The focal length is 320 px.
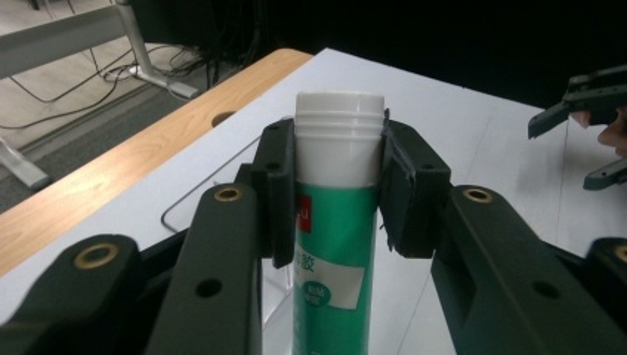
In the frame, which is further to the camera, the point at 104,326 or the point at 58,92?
the point at 58,92

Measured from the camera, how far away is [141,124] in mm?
1479

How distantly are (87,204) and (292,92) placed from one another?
29.3cm

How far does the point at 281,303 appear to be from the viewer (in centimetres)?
25.2

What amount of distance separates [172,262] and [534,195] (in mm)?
379

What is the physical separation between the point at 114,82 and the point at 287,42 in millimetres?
1015

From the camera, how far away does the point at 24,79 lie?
5.652 ft

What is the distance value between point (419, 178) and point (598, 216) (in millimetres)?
361

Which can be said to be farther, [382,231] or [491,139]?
[491,139]

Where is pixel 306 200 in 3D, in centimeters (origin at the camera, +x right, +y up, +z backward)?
(-0.2, -0.7, -10.1)

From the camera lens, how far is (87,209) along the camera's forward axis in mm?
339

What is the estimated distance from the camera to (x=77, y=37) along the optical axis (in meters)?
1.332

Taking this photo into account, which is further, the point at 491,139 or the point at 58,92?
the point at 58,92

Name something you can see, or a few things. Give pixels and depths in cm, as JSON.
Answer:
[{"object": "white cap", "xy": [339, 148], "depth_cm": 9.6}]

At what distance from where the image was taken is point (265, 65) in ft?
1.880

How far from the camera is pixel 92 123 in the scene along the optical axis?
1.474 m

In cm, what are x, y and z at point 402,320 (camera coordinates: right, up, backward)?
(6.8, -10.9, -24.5)

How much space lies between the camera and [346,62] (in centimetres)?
55.1
